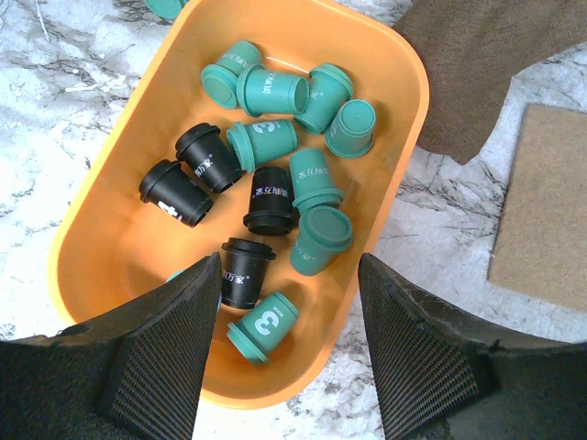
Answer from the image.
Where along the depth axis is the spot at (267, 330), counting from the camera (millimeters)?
It's about 225mm away.

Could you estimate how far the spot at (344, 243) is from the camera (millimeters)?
Roughly 223mm.

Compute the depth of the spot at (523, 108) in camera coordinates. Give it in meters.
Somewhere near 0.294m.

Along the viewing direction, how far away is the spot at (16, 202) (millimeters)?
It's roughly 263mm from the lens.

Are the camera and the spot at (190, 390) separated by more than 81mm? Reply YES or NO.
YES.

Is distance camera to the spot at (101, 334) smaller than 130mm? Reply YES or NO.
YES.

